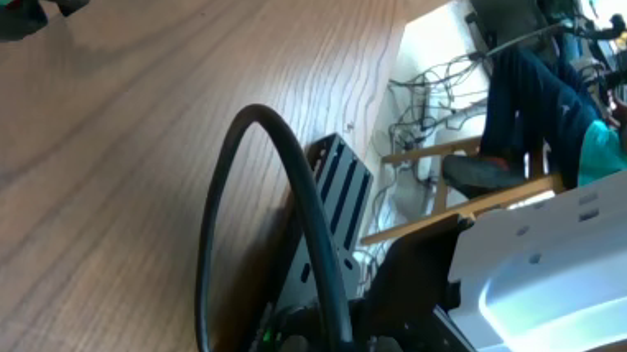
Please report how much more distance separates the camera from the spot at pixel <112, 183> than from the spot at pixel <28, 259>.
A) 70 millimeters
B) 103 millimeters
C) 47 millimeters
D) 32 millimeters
C

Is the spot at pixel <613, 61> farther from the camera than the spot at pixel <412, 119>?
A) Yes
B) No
B

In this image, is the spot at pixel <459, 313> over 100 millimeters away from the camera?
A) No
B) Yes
B

